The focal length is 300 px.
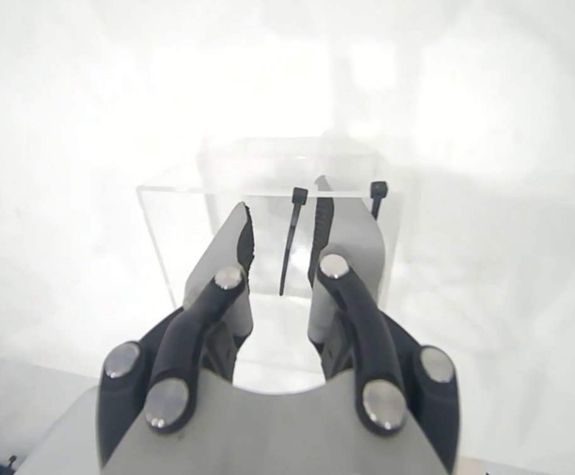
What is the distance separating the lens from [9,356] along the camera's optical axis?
0.966 ft

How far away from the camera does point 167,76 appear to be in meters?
0.12

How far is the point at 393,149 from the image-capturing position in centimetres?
11.3

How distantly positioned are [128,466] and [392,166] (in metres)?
0.12

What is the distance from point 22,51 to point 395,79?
0.17 m

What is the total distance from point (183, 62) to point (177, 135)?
0.105 ft

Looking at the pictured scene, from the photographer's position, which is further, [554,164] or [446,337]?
[446,337]

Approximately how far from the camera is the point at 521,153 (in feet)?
0.34

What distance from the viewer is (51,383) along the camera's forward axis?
6.780 ft

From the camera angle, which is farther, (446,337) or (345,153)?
(446,337)

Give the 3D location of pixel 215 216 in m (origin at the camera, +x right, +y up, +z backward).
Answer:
(-0.037, 0.013, -0.150)

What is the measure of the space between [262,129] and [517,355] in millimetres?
178

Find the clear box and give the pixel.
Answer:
[156, 246]

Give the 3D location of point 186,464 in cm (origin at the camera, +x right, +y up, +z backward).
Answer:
(-1.8, -4.0, -5.5)

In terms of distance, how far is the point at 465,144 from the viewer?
0.348ft

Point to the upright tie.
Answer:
[290,238]

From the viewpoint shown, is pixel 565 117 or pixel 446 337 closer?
pixel 565 117

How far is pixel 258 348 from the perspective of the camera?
205 millimetres

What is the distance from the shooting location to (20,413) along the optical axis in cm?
251.8
